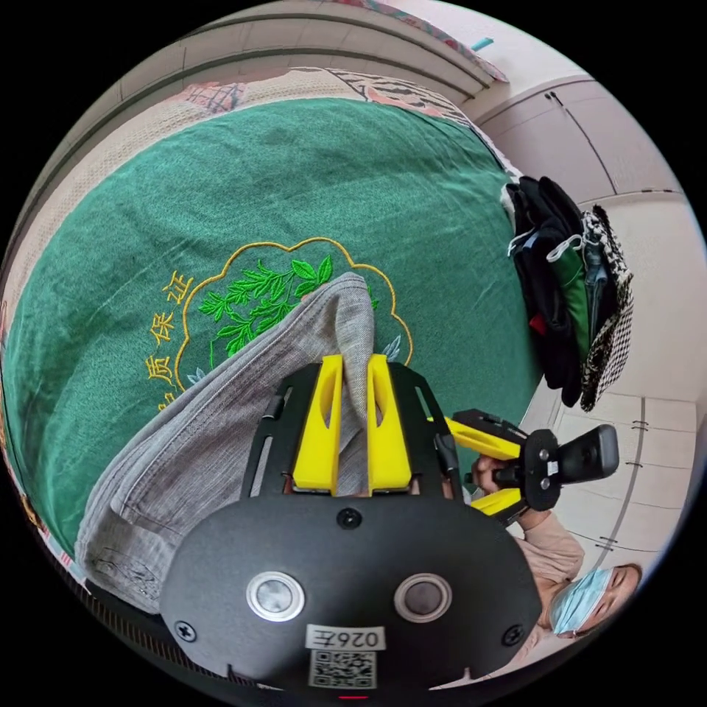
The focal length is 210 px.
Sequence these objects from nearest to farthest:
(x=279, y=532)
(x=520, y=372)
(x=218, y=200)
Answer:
(x=279, y=532) → (x=218, y=200) → (x=520, y=372)

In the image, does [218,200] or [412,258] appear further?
[412,258]

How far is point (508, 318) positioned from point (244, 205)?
1.774 feet

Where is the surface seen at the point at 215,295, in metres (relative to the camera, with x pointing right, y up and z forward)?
(-0.150, 0.068, 0.182)

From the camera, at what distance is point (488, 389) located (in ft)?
1.221

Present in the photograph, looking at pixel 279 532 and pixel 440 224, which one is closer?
pixel 279 532

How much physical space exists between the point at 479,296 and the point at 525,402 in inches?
14.30

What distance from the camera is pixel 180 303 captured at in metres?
0.167

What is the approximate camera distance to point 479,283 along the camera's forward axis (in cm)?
34.9

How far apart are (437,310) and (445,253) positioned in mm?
108

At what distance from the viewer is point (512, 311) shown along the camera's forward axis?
0.411 m

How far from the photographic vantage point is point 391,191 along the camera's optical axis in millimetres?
261

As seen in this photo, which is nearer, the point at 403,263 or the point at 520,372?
the point at 403,263

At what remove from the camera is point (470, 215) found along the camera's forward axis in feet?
1.124

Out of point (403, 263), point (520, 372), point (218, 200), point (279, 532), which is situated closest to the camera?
point (279, 532)

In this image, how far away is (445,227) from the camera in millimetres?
308

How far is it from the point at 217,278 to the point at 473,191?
0.561 metres

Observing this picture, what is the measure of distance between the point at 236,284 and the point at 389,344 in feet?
0.644

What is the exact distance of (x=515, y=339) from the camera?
41.8cm

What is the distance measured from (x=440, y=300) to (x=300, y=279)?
212mm

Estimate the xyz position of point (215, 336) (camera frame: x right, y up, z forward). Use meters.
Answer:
(-0.147, 0.025, 0.186)

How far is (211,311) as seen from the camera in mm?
182

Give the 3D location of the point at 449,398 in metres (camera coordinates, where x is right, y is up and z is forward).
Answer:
(0.155, -0.064, 0.321)
